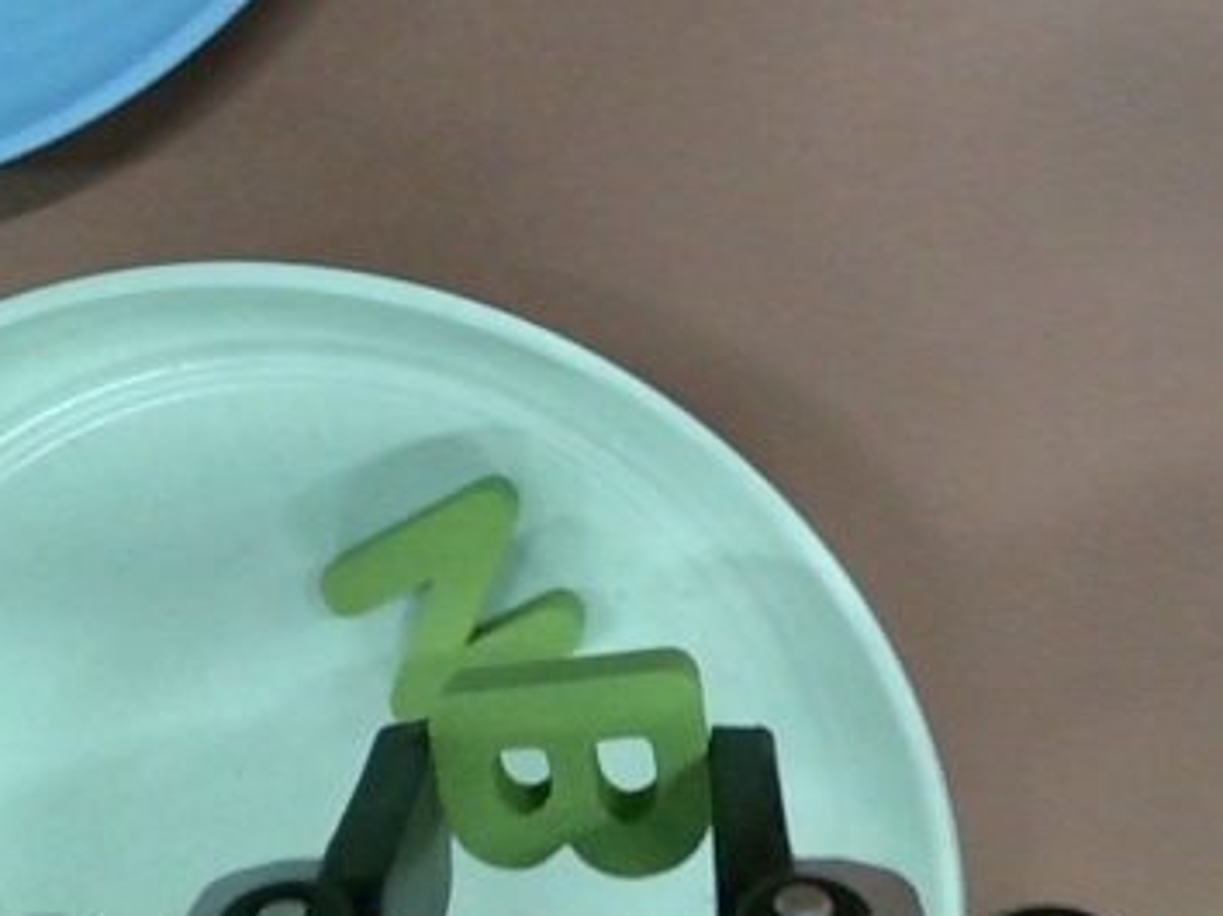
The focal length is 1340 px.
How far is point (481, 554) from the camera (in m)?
0.205
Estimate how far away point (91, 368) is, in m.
0.199
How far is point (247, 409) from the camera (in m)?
0.208
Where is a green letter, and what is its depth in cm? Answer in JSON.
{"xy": [568, 706], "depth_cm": 15.2}
